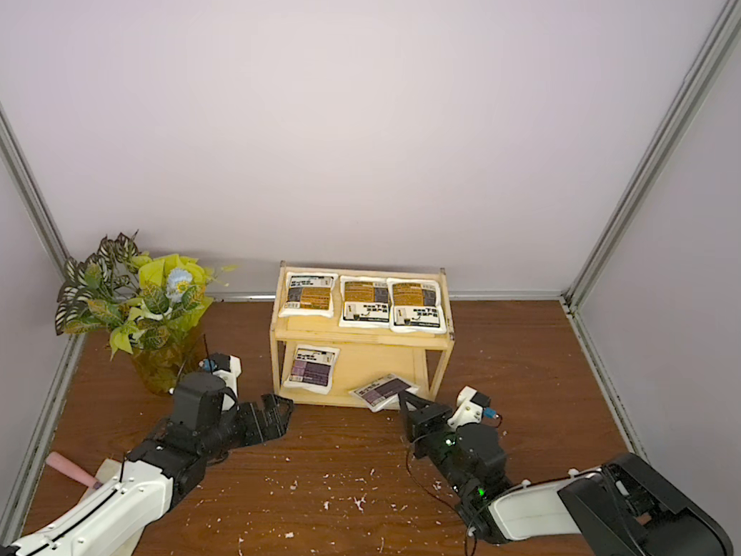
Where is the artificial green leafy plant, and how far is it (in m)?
(116, 289), 1.025 m
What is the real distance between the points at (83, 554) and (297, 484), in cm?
51.1
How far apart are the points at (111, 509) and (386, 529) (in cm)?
51.8
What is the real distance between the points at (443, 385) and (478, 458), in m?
0.260
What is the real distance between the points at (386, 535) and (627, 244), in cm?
79.5
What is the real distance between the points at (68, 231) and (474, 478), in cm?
96.1
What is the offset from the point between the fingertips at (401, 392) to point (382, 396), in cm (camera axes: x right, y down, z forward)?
-2.9, 0.8, 2.0
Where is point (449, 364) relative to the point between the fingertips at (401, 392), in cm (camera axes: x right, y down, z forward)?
8.3, -4.9, -0.3
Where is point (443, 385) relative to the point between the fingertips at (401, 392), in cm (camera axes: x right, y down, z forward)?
8.6, -0.9, 4.3
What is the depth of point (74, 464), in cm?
94.7
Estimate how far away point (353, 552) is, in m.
0.863
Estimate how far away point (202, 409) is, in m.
0.664
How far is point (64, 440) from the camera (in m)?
1.019
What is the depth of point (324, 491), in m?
0.933
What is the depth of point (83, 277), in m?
0.952
